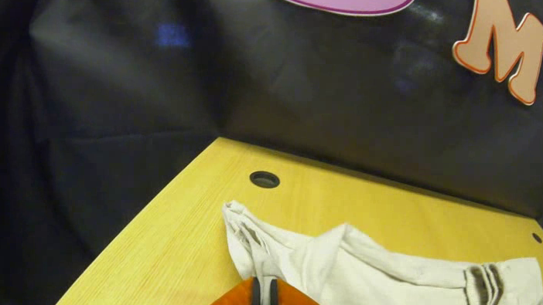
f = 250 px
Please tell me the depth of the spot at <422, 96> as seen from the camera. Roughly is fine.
Approximately 39 centimeters

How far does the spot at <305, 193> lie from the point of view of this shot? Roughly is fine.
Approximately 40 centimeters

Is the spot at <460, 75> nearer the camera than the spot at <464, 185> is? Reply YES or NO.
YES

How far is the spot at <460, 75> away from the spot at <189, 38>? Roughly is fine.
Approximately 50 centimeters

